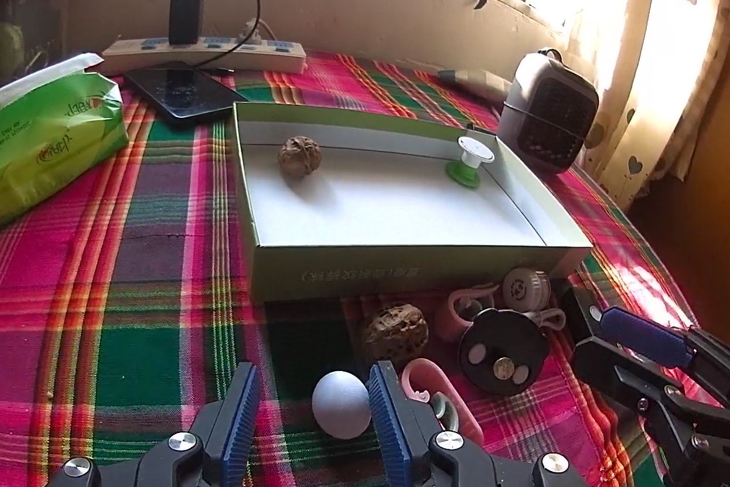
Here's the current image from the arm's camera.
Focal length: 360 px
Query: Compare the depth of the black round disc at pixel [502, 351] and the white egg at pixel [341, 405]. Which is farther?
Result: the black round disc
Query: Which is nearer to the camera, would you say: the power strip at pixel [209, 53] or the walnut at pixel [300, 156]?
Result: the walnut
Query: Distance of the green-and-white spool at pixel [471, 163] relative to the shallow green-and-white box at pixel [408, 260], in centimetres?
Result: around 16 cm
Query: Between the green-and-white spool at pixel [471, 163] and the shallow green-and-white box at pixel [408, 260], which is at greater depth?
Result: the green-and-white spool
Query: I'd like the distance from the camera to the phone at pixel [186, 96]. Answer in centimetres.
Result: around 28 cm
